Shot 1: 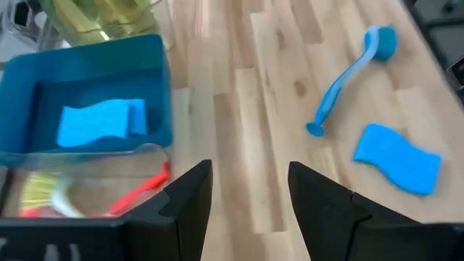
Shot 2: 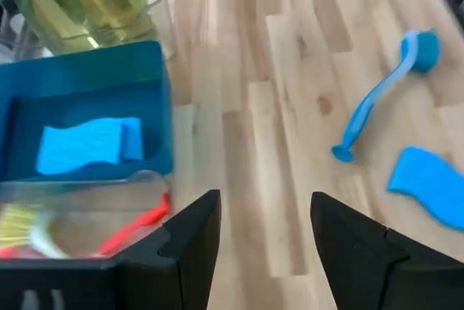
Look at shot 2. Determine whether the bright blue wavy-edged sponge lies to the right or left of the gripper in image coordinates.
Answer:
right
